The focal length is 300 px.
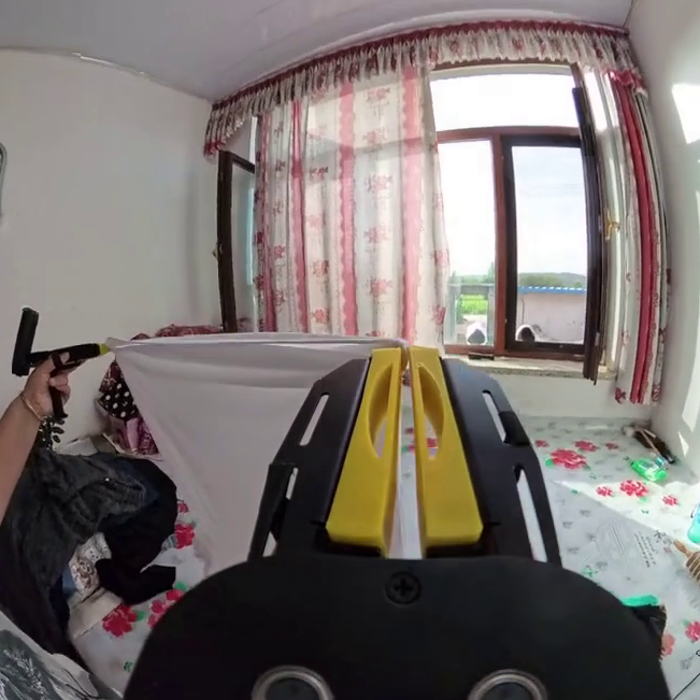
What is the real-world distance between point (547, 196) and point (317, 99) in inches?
72.47

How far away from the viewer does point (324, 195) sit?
78.19 inches

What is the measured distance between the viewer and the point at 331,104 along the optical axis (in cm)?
186.9

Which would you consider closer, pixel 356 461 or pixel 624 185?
pixel 356 461

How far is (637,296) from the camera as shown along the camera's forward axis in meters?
1.127

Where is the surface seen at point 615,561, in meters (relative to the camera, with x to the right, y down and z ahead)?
(0.852, 0.705, 0.588)

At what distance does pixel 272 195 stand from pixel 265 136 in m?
0.561

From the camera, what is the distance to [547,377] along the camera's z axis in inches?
62.32

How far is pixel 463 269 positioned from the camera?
6.101 ft

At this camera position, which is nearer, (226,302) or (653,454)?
(653,454)

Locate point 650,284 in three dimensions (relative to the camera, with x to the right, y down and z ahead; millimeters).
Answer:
(1547, -364, 1061)

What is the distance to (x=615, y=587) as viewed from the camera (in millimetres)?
502

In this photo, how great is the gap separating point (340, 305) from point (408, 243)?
2.009 feet

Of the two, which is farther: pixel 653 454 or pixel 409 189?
pixel 409 189

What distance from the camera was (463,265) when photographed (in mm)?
1853

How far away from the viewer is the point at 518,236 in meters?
1.676

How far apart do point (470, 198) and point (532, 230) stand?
1.507 feet

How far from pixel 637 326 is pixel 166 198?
10.662 feet

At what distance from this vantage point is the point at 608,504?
2.769ft

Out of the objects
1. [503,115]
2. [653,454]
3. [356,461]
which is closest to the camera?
[356,461]

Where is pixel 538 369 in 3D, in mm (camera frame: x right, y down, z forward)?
(1130, 112, 1601)

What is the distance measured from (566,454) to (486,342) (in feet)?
3.025

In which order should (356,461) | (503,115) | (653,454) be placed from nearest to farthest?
1. (356,461)
2. (653,454)
3. (503,115)
